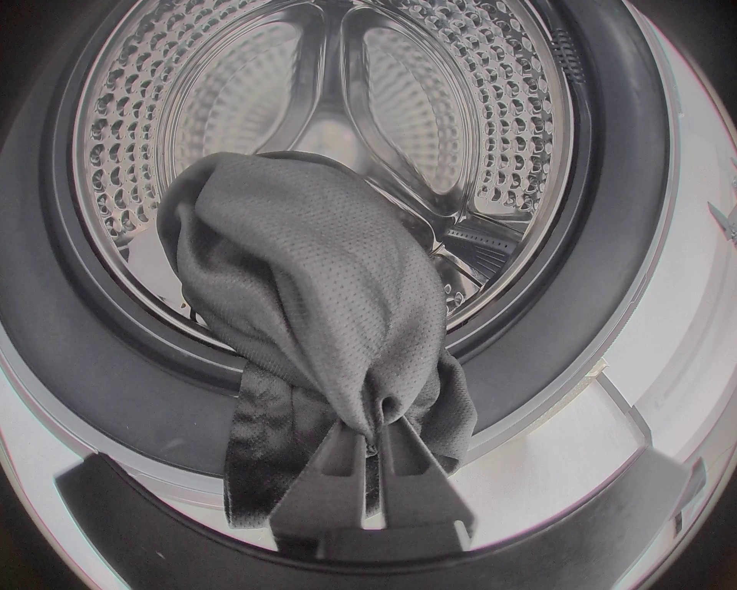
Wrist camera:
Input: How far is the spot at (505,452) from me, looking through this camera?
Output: Estimated at 41.4 centimetres.
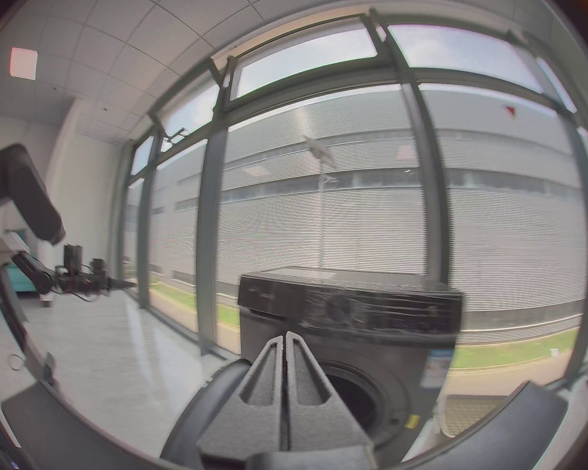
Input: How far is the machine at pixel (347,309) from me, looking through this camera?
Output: Estimated at 37.9 centimetres.
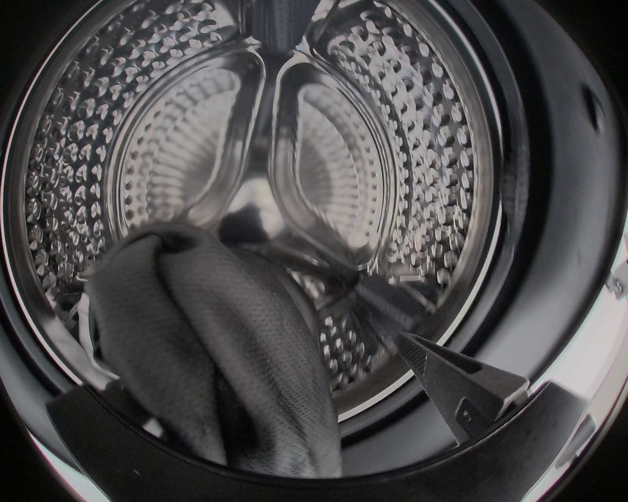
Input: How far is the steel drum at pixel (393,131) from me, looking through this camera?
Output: Estimated at 22.7 centimetres.
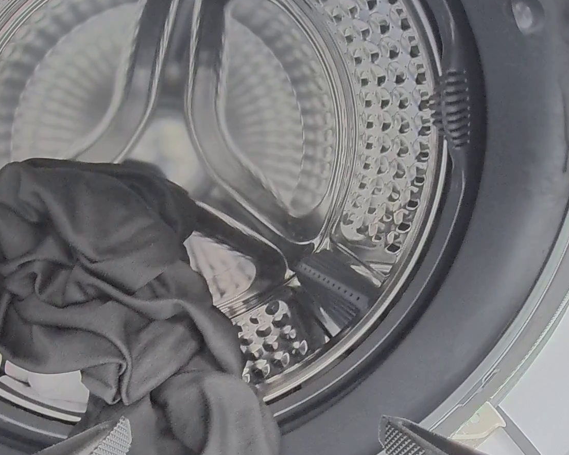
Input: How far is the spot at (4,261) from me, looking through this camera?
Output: Estimated at 11.4 centimetres.
